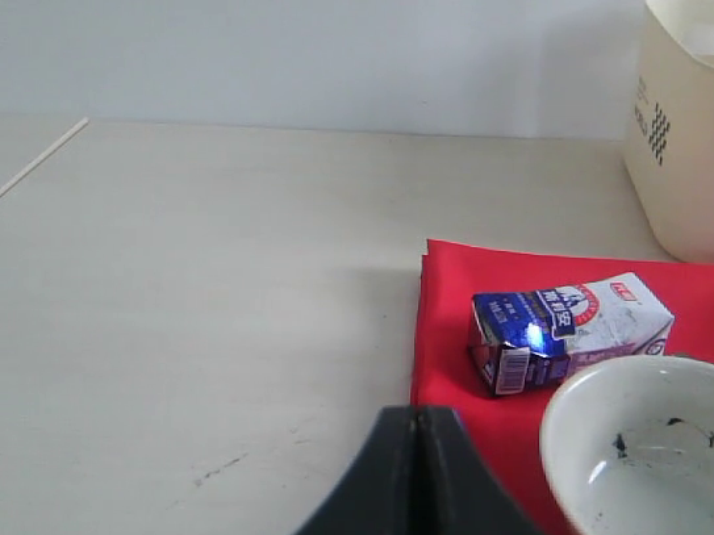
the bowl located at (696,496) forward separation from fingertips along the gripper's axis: 149 mm
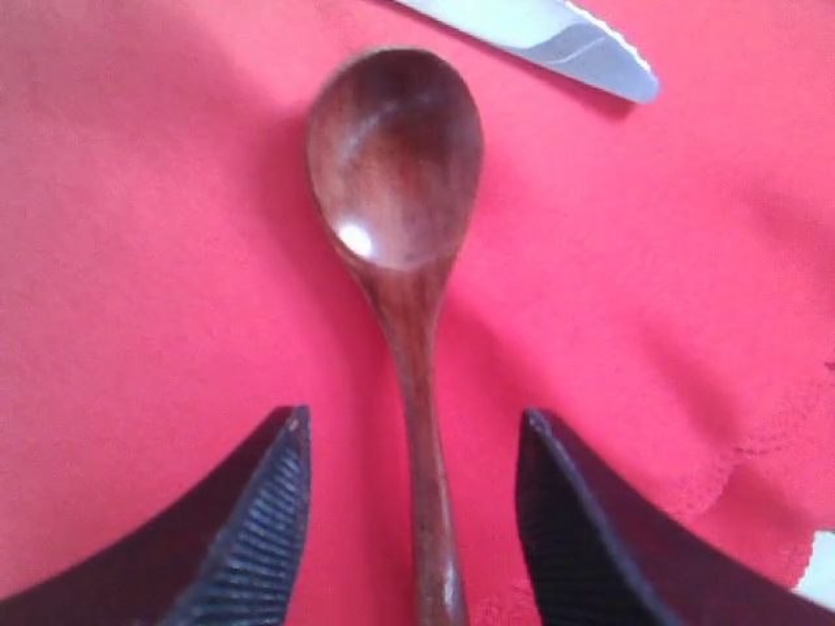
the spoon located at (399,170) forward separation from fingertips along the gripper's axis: 48 mm
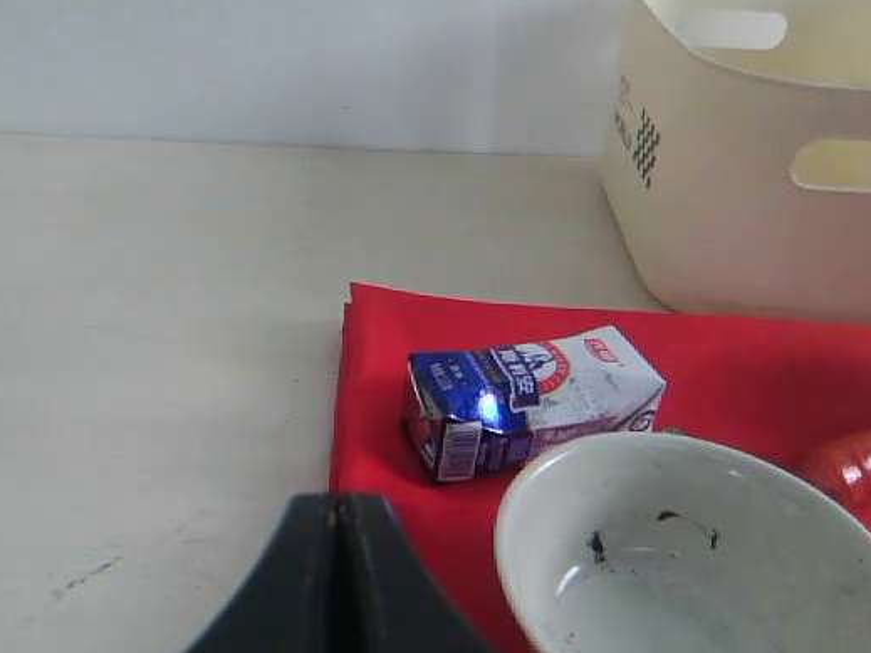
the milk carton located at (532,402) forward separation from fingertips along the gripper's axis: 212 mm
